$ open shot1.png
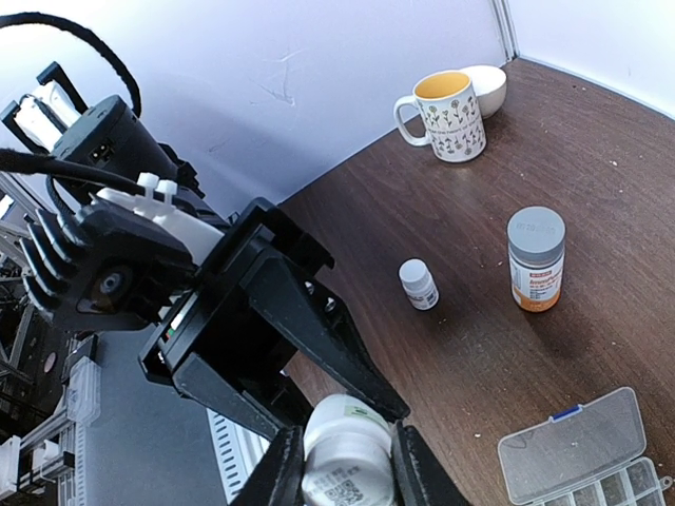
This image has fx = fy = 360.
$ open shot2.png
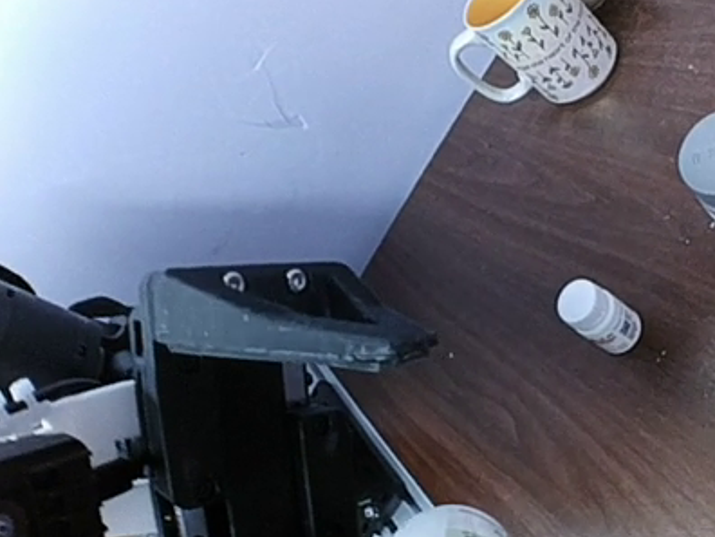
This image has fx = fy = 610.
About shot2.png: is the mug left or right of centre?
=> right
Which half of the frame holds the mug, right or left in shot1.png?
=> right
